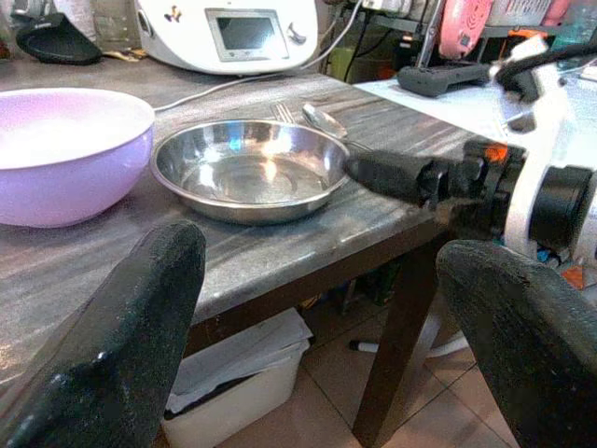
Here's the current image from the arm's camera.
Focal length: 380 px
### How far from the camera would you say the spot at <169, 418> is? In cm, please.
Around 63.9cm.

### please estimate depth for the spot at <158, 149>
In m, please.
Close to 0.288m.

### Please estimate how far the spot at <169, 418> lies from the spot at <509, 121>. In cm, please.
Around 66.7cm.

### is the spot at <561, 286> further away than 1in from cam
Yes

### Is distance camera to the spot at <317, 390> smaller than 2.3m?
Yes

